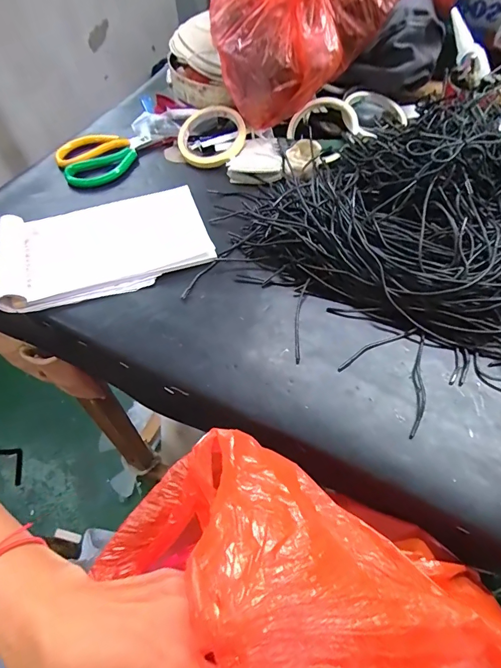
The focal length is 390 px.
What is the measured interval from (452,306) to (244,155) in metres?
0.326

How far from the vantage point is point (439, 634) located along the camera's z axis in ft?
0.737

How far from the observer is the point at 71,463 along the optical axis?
1024mm

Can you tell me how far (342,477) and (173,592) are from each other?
0.166 meters

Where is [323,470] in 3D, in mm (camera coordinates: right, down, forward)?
(61, 114, 327)

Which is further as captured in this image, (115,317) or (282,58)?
(282,58)

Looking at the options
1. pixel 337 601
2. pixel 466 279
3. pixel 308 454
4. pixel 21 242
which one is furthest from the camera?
pixel 21 242

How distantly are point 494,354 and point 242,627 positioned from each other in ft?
1.050

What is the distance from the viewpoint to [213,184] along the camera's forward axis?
1.676 feet

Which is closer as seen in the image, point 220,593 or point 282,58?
point 220,593

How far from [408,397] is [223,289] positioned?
0.681 ft

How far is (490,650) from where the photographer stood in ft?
0.809

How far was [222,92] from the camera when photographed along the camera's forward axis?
542mm

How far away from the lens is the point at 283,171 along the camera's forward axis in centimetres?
50.3

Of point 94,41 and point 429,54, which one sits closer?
point 429,54

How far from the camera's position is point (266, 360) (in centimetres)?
36.3

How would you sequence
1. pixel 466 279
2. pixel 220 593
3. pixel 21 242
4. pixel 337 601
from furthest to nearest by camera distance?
pixel 21 242 → pixel 466 279 → pixel 337 601 → pixel 220 593

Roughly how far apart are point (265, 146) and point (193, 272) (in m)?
0.226

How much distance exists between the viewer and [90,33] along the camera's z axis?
4.124 feet

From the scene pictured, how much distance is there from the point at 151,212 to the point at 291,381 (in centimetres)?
29.8

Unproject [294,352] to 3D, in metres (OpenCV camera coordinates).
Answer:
(0.041, 0.017, 0.369)

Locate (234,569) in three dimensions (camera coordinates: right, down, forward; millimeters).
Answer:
(-7, 110, 183)

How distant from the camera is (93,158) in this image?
0.526 meters
